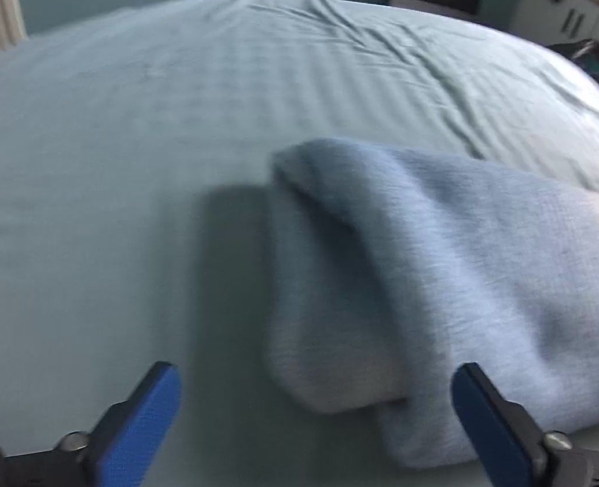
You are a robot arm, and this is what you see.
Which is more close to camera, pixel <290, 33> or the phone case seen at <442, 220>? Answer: Not visible.
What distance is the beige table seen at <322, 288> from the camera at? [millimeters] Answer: Can't see any beige table.
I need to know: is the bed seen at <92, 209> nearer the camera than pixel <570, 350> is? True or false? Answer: False.
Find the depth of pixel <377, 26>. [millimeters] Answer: 561 mm.
